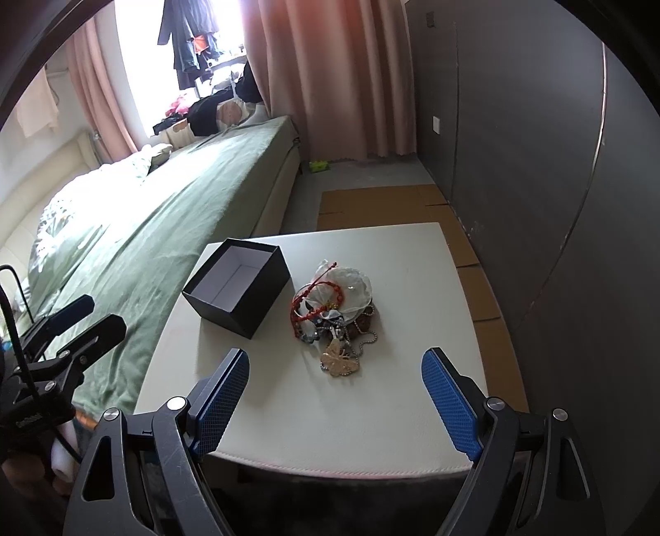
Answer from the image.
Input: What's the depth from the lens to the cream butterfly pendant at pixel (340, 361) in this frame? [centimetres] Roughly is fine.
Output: About 26 cm
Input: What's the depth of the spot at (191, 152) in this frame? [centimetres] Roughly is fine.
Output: About 121 cm
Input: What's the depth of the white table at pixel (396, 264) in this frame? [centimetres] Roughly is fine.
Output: About 35 cm
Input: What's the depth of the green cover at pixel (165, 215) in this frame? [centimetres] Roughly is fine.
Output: About 64 cm
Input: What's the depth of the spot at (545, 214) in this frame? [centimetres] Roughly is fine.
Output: About 44 cm
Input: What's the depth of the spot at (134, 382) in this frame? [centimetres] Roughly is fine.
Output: About 28 cm
